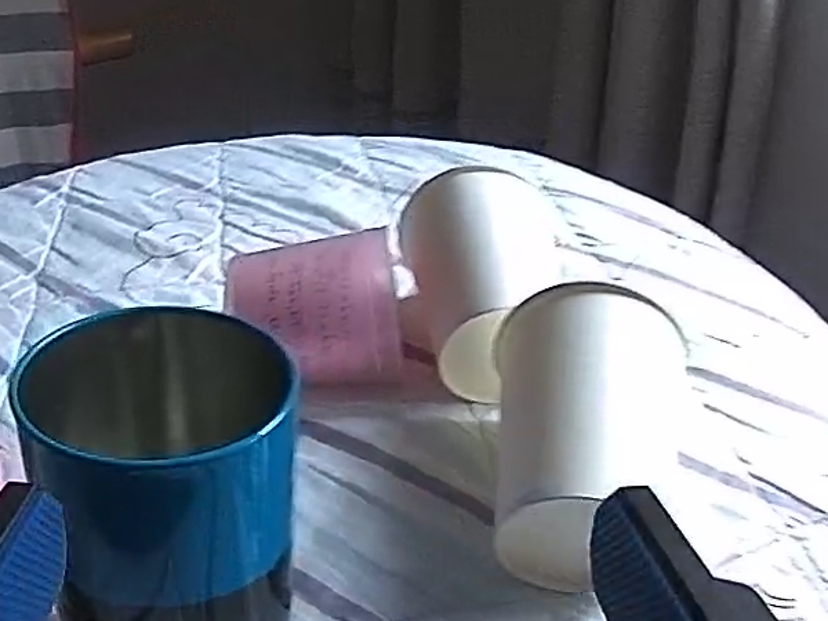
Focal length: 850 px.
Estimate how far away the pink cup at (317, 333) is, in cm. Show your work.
Physical size ≈ 5.8 cm
Edges: (304, 244), (326, 387)
Size in the image = sqrt((326 - 304)^2 + (387 - 244)^2) = 145 px
Depth = focal length * physical size / size in the image = 850 * 5.8 / 145 = 34.0 cm
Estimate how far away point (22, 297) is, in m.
0.415
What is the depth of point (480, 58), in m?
1.171
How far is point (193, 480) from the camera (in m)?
0.165
